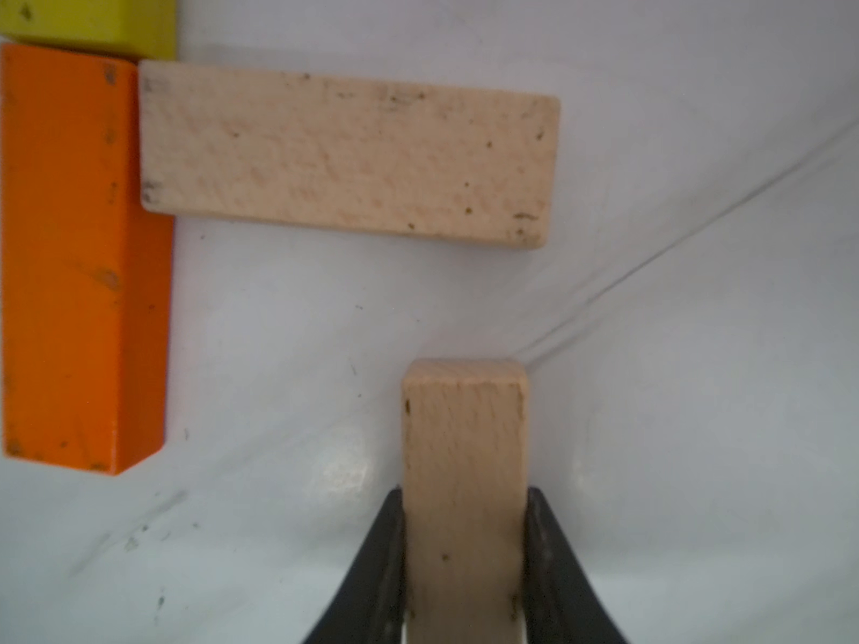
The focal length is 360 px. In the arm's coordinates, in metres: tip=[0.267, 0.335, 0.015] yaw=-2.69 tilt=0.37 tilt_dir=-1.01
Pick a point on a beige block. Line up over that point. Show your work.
Beige block: at (465, 423)
Where the gripper would land: (464, 514)
Error right in the image ≈ 0.001 m
Error up in the image ≈ 0.030 m
Image right, in the arm's axes = (cos(yaw), sin(yaw)) = (cos(-2.69), sin(-2.69)) = (-0.900, -0.436)
Image up, in the arm's axes = (-sin(yaw), cos(yaw)) = (0.436, -0.900)
Move = error right × image right + error up × image up = 0.001 × (-0.900, -0.436) + 0.030 × (0.436, -0.900) = (0.012, -0.027) m
New position = tip + move = (0.267, 0.335) + (0.012, -0.027) = (0.279, 0.308) m
Length of the move = √(0.012² + (-0.027)²) = 0.030 m
Lined up before the move (within 0.02 m)? 0.030 ≥ 0.02, so no
